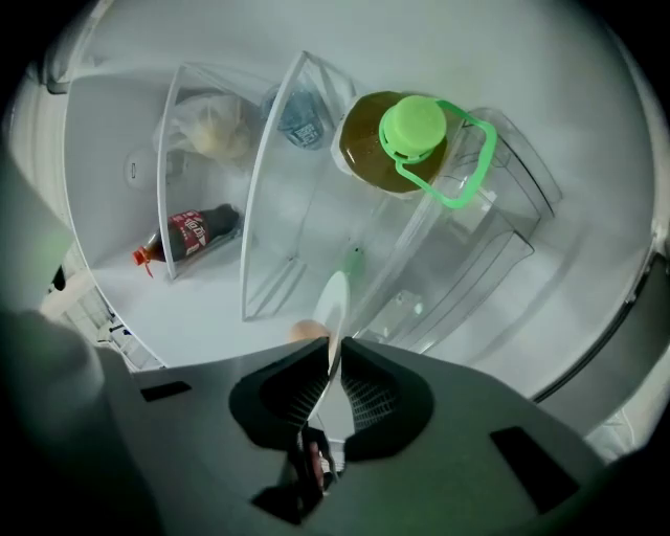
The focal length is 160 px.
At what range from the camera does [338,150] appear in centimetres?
12.3

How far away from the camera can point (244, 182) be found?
0.415 meters

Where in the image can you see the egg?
[307, 333]

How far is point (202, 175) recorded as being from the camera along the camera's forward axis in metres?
0.383

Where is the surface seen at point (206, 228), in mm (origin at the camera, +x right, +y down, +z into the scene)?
(-328, -88, 335)

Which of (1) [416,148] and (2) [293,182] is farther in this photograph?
(2) [293,182]

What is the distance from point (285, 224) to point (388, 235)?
1.023 feet

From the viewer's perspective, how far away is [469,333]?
158 mm

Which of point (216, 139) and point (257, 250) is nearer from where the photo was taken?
point (216, 139)

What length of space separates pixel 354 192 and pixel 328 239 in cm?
15.5

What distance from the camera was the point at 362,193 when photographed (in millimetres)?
390

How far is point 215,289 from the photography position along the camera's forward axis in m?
0.303

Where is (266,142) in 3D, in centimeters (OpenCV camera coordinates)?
(-6.9, -12.1, 13.0)

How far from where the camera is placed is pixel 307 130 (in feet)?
0.698

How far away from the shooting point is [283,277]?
0.422m

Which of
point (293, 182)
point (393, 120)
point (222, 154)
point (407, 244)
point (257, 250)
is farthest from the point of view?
point (257, 250)

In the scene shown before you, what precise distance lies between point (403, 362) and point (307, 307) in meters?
0.329

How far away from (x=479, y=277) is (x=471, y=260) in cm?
2.4
